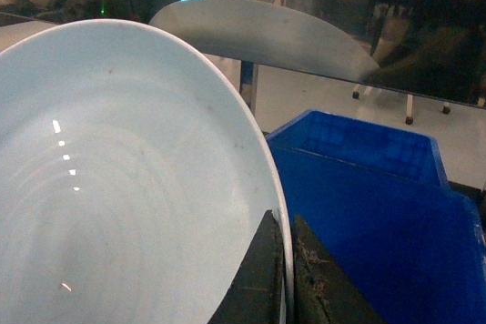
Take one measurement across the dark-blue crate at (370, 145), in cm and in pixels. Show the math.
Real size ~ 32.6 cm
Edges: (286, 124), (441, 163)
Apparent size = sqrt((441 - 286)**2 + (163 - 124)**2) = 160 px
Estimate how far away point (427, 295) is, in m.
0.524
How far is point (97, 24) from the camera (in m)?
0.132
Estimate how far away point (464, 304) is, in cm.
37.0
